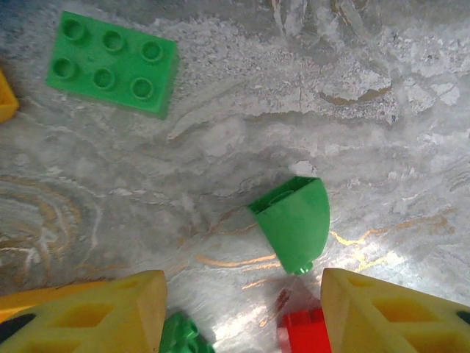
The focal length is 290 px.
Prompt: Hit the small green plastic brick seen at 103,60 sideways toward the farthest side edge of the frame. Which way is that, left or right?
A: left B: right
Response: B

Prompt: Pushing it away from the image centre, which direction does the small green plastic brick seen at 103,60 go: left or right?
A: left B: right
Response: A

